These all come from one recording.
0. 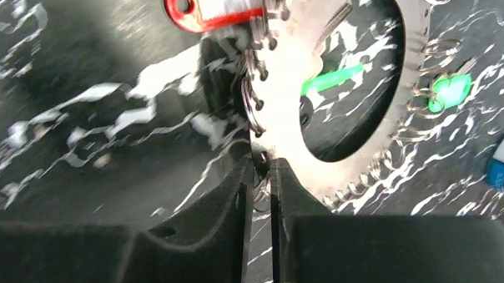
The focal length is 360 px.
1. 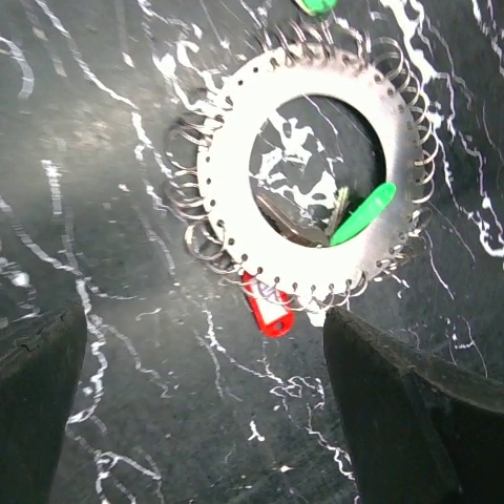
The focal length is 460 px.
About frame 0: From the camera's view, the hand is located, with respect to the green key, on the left.
